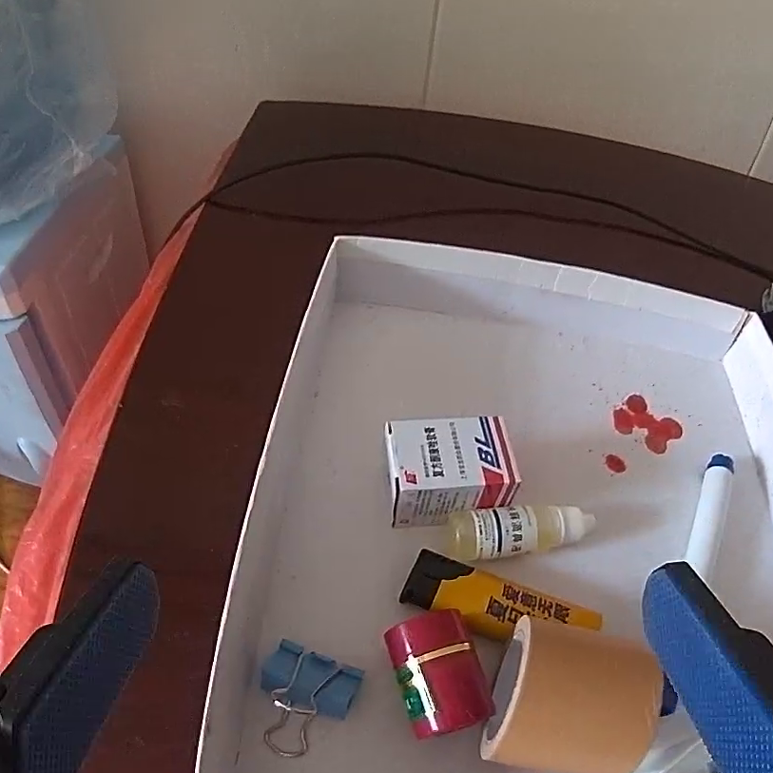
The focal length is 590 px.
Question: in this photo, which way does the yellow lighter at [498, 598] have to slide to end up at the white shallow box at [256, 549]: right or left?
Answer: left

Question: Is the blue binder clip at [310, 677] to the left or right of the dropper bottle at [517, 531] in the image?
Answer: left

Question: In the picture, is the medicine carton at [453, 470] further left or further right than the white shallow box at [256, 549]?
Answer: right

